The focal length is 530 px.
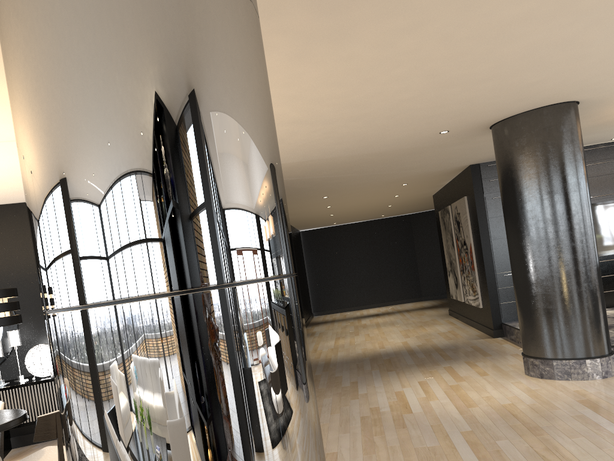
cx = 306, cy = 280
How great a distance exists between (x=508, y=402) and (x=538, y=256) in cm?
154

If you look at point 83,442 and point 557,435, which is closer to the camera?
point 83,442

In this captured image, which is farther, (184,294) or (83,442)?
(83,442)

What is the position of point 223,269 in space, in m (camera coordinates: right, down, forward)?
(-0.15, -0.02, 0.93)

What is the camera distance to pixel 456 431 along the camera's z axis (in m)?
4.35

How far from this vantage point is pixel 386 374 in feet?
22.5

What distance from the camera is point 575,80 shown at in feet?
14.6

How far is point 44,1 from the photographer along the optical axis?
2.93 ft

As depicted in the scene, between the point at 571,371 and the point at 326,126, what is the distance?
341 cm

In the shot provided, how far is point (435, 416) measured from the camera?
4832 mm

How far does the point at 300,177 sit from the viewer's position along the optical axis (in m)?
7.12

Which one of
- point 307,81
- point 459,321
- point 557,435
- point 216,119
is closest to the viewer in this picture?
point 216,119

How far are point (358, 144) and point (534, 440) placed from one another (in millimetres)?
3363

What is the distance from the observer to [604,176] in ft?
26.5

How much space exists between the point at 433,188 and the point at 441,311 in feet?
11.6

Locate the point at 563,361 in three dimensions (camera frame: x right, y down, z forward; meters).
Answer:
(2.59, 0.81, 5.34)

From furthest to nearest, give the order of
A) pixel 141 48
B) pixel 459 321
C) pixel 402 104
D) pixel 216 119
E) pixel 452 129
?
pixel 459 321 > pixel 452 129 > pixel 402 104 > pixel 216 119 > pixel 141 48

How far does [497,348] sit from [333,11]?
5.94 metres

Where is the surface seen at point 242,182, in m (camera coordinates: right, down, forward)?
(-0.12, -0.18, 0.98)

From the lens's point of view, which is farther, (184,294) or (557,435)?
(557,435)

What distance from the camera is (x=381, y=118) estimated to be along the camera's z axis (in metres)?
4.76

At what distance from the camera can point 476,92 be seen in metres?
4.40

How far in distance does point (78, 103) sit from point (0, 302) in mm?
3381
